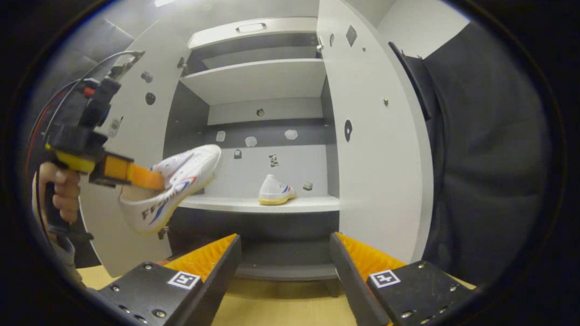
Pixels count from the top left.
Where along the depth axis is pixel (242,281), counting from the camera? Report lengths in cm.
It's 39.3 cm away.
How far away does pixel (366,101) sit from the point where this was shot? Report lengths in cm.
Looks like 20.3 cm.
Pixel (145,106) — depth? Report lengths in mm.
Depth: 303 mm.
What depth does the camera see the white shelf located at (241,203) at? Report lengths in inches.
About 16.2 in from the camera.
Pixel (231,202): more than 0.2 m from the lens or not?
Yes
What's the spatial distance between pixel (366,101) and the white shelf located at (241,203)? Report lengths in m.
That's roughly 0.370 m.
